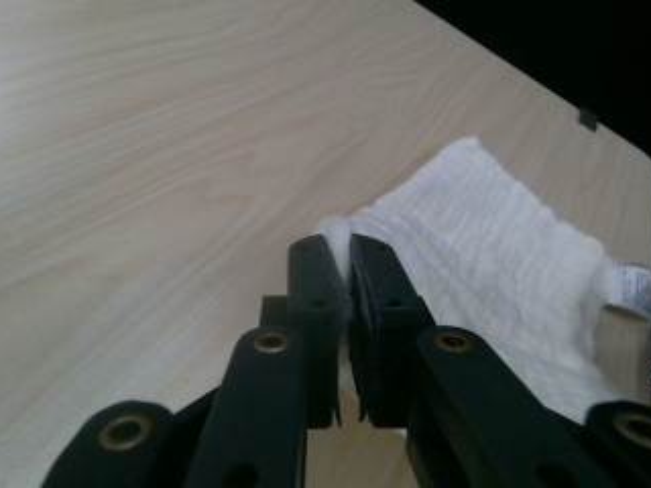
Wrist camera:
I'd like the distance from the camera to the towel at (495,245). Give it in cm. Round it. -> about 29 cm
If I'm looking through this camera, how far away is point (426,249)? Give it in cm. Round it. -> about 26 cm
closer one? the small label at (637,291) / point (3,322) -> point (3,322)
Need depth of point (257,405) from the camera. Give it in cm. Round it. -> about 6 cm
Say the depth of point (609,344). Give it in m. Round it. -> about 0.28 m
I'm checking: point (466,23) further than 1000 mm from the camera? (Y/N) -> N
